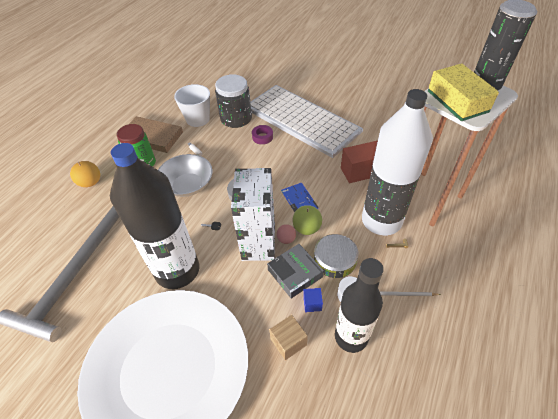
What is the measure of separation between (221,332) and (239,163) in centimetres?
42.7

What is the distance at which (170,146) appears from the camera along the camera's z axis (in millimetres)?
999

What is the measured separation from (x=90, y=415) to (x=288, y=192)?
1.806 feet

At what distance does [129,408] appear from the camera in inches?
24.42

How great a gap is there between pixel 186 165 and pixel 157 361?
17.77 inches

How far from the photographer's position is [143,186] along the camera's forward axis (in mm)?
564

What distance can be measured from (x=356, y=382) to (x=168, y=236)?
385mm

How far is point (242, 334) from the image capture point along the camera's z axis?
66.8 centimetres

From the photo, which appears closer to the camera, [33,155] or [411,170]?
[411,170]

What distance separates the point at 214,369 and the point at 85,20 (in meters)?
1.351

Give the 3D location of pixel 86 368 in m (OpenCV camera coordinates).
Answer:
(-0.309, 0.256, 0.645)

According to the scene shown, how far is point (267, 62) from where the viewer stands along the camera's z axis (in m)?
1.242

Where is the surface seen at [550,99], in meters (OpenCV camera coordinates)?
(0.765, -0.310, 1.089)

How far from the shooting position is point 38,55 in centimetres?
129.8

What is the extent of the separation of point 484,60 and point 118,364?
785mm

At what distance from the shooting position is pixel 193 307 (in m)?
0.713

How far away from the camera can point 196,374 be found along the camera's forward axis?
2.128 ft

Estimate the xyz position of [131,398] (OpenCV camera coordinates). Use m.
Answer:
(-0.233, 0.299, 0.629)

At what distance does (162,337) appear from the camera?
691mm
